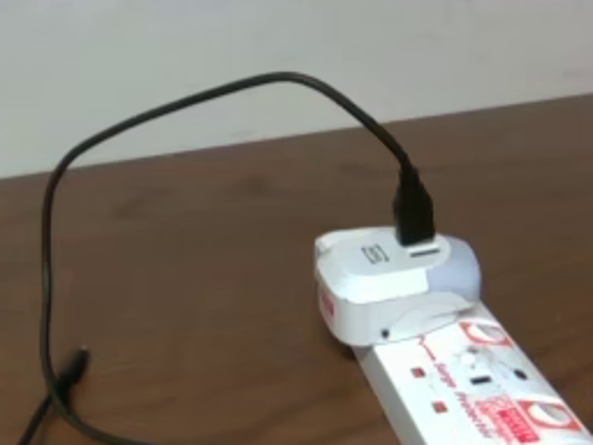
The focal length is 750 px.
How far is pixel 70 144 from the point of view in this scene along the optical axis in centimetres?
57.3

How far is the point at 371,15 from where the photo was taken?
58.9 centimetres

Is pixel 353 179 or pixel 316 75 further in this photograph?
pixel 316 75

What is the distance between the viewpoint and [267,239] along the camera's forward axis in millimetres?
477

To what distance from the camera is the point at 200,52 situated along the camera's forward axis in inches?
22.36

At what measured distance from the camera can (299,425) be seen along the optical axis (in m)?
0.333

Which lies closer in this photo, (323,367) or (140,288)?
(323,367)

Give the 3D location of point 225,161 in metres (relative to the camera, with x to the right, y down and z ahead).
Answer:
(-0.056, -0.047, 0.586)

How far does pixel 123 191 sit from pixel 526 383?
1.091 feet

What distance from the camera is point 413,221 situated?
1.202 ft

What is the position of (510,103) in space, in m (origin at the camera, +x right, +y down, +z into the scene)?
(0.165, -0.094, 0.650)

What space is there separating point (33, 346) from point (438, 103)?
1.268 feet

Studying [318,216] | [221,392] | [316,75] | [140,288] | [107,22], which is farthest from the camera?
[316,75]

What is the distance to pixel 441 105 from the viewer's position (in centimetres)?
63.6

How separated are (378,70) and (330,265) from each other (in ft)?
0.937

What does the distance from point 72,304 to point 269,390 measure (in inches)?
5.45

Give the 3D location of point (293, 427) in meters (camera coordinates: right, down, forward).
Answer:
(-0.002, 0.090, 0.332)

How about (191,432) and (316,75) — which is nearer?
(191,432)

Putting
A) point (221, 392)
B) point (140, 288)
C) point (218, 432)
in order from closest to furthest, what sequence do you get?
point (218, 432), point (221, 392), point (140, 288)

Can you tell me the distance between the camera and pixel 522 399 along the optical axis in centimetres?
30.4

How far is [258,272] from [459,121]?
0.255 metres

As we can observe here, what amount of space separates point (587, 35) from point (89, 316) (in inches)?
17.69

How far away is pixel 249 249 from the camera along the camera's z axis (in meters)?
0.467
